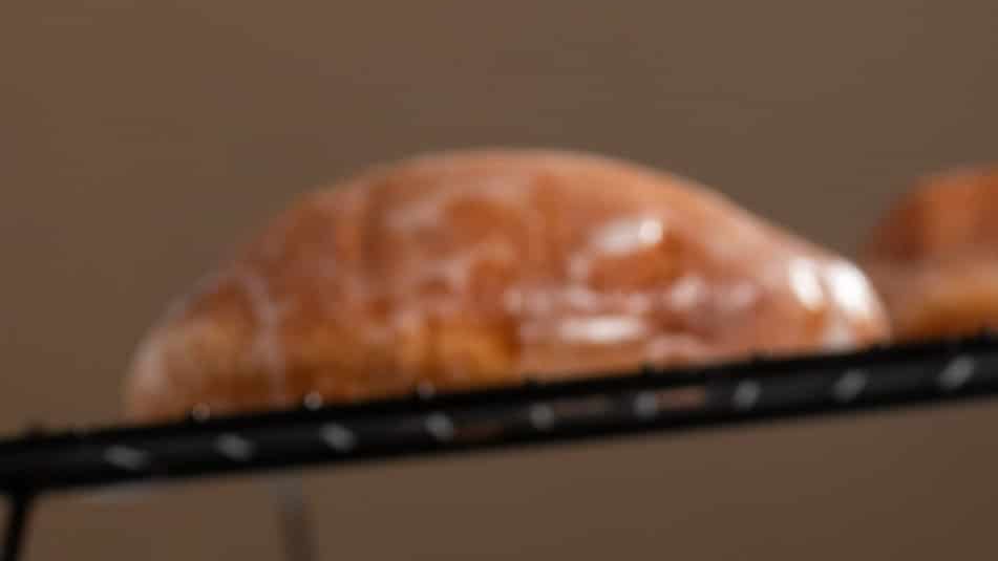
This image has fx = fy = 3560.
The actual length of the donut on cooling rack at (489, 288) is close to 9 cm.
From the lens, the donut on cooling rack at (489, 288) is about 45 cm away.
